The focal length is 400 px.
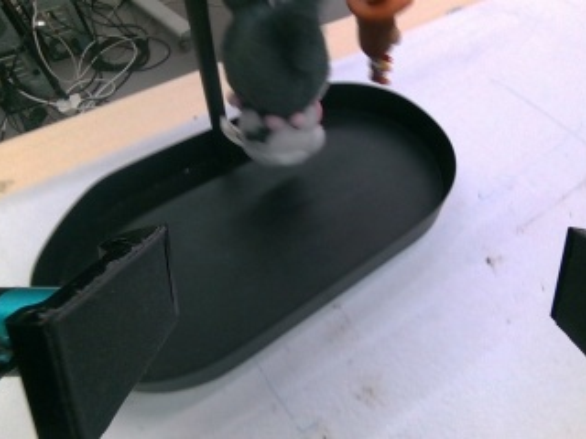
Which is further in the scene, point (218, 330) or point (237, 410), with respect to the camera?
point (218, 330)

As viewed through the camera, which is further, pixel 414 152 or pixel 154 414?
pixel 414 152

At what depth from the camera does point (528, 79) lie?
1.248 feet

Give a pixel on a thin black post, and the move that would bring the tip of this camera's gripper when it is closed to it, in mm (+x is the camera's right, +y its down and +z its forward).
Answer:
[206,63], offset (-70, -99, 127)

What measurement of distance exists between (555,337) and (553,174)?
0.470 feet

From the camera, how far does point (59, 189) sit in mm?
313

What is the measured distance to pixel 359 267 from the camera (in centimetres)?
23.9

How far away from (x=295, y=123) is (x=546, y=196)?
209 millimetres

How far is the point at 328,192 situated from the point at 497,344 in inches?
6.04

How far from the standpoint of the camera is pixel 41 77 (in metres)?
1.23

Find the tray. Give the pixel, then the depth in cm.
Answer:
[246, 256], 27.1 cm

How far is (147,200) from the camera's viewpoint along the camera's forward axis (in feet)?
0.97

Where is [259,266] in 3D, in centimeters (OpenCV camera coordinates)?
(-2.2, 3.1, 26.6)

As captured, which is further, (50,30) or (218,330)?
(50,30)

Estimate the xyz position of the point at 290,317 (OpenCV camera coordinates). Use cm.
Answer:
(-0.1, 5.5, 22.3)

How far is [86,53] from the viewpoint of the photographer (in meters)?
1.40

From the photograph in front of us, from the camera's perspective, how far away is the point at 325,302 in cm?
24.6

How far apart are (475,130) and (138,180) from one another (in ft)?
0.92

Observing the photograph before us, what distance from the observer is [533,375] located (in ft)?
0.74
